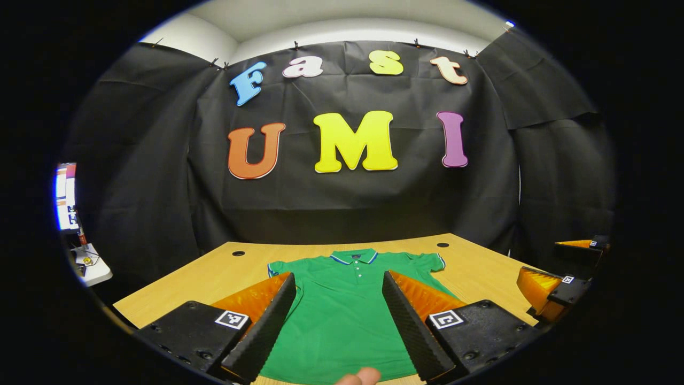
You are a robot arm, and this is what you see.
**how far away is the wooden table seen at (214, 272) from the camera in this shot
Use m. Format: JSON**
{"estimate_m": 0.375}

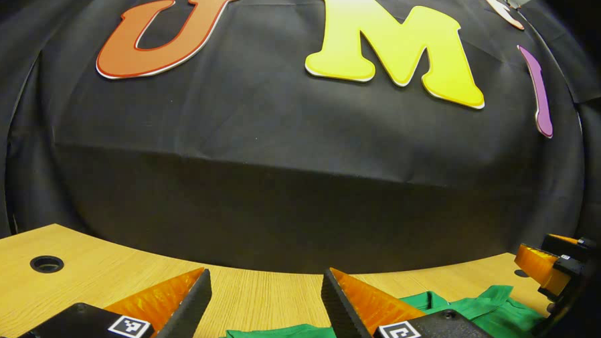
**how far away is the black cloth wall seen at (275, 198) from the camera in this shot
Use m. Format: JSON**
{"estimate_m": 0.294}

